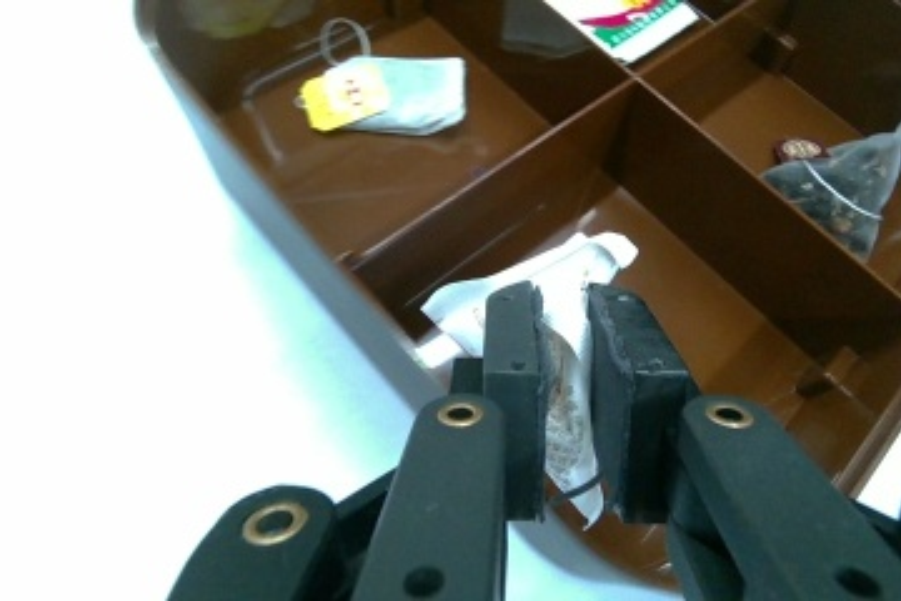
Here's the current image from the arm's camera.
Pulling a blind down over this picture from the top, which disappears first: the white paper sachet located at (584, 261) or the yellow tag located at (346, 96)?
Answer:
the yellow tag
If a loop walks image rows from top to bottom, which of the yellow tag located at (346, 96) or the white paper sachet located at (584, 261) does it hit first?
Answer:
the yellow tag
Which of the white paper sachet located at (584, 261) or the yellow tag located at (346, 96) could a straight wire from the camera reach using the shorter length?
Answer:
the white paper sachet
A mislabeled point sits on the white paper sachet located at (584, 261) although it was supposed to mark the yellow tag located at (346, 96). Is the mistake an offset to the left or right?
Answer:
right
Which way would a fan aimed from the yellow tag located at (346, 96) at the white paper sachet located at (584, 261) push the air, left or right as seen by the camera?
Answer:
right
